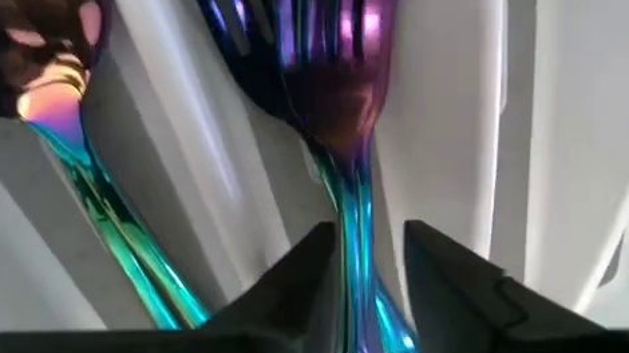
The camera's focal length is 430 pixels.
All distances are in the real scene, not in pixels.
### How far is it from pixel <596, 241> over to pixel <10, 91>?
That's roughly 23.1 centimeters.

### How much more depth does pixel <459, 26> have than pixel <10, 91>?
Just about 3.8 centimeters.

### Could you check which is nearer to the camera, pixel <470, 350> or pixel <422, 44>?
That's pixel <470, 350>.

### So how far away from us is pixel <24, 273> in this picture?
Pixel <24, 273> sits about 10.7 centimeters away.

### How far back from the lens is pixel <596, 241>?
Around 20.1 centimeters.

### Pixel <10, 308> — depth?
Estimated at 10.4 centimeters.

